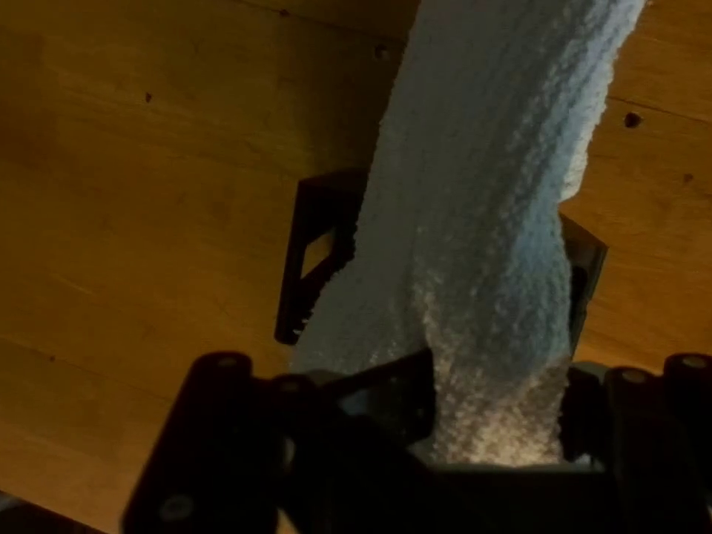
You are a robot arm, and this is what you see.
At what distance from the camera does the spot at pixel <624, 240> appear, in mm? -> 348 mm
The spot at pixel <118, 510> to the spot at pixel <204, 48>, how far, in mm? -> 397 mm
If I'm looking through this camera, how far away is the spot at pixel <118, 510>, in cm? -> 48.0 cm
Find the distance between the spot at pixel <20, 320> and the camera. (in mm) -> 453 mm
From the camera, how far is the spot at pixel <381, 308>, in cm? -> 16.7 cm
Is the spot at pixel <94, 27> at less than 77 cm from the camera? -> yes
